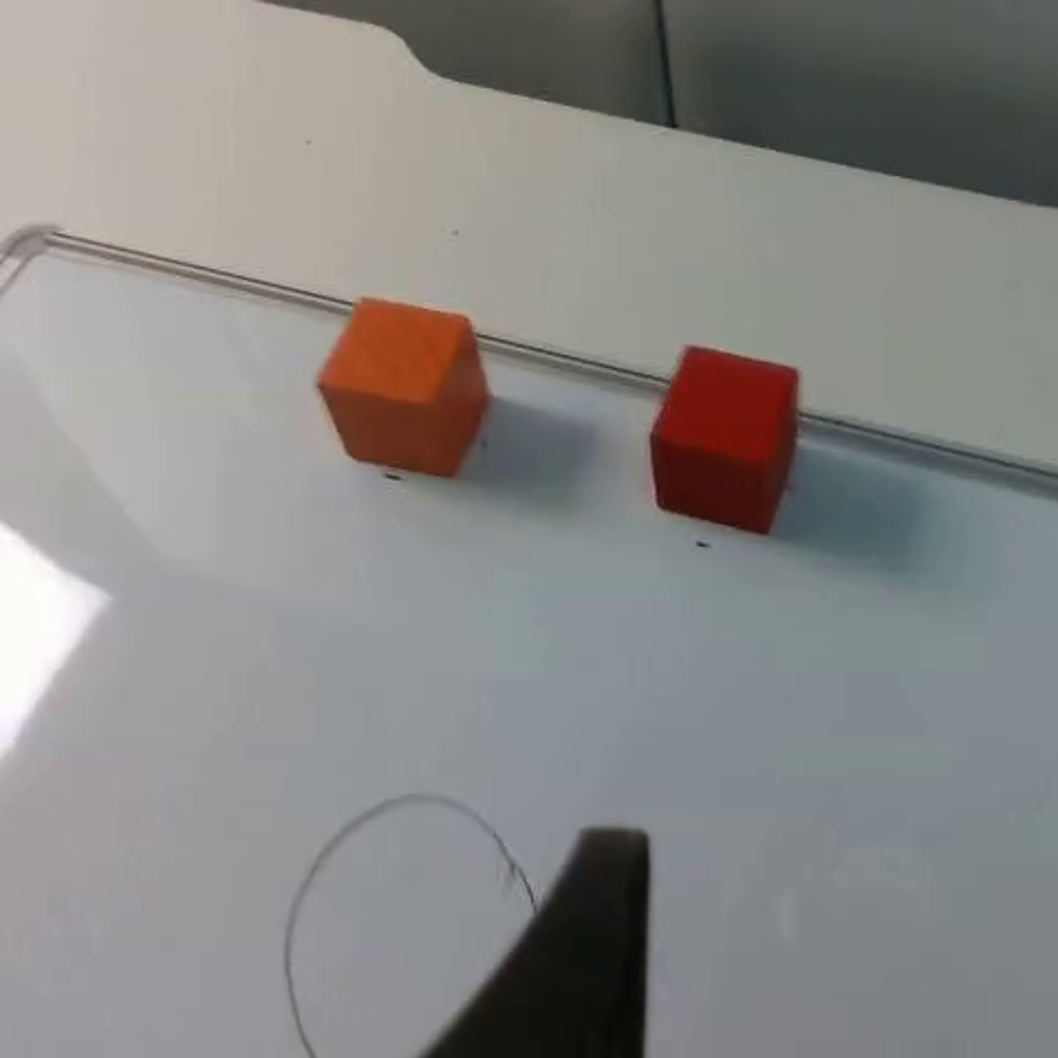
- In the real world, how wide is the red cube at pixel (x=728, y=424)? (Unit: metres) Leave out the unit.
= 0.057
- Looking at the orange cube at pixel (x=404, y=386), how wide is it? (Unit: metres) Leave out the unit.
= 0.072
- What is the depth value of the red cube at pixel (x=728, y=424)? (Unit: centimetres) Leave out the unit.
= 51.6
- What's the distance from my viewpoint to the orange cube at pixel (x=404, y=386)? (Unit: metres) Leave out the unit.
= 0.537
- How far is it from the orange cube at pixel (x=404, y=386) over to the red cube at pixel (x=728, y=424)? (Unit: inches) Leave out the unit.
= 5.2
